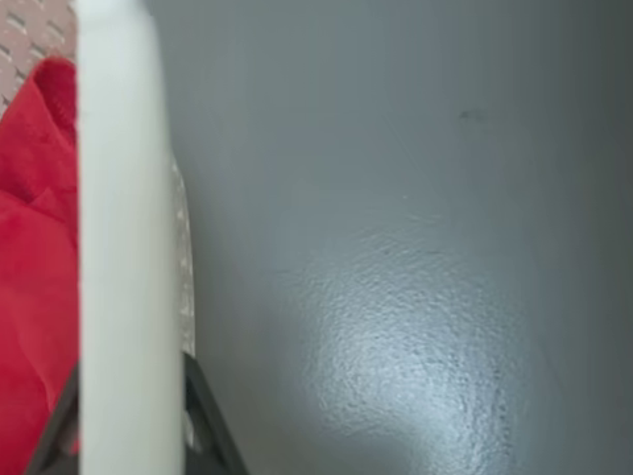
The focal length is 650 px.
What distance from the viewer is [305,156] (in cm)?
22.2

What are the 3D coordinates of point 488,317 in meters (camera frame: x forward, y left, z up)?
(0.217, -0.050, -0.025)

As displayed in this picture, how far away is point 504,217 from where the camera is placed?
22.1 centimetres

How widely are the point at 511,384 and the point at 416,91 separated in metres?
0.09

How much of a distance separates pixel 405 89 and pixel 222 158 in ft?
0.20

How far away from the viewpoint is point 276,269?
21.7 centimetres

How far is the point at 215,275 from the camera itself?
215mm

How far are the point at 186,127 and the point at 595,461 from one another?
0.16 m

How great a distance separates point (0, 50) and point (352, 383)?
0.15m

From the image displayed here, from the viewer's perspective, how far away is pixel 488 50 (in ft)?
0.75

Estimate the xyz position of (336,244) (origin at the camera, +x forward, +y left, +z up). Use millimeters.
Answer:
(219, -6, -3)

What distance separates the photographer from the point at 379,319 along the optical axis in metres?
0.22

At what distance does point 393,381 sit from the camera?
213mm

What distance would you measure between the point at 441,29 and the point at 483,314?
3.51 inches

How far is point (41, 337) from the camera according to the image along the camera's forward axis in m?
0.15

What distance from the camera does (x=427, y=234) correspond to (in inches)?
8.67

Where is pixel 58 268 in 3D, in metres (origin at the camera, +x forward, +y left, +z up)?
(0.170, 0.069, -0.008)

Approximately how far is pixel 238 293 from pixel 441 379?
66 mm

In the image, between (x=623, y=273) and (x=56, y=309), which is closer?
(x=56, y=309)
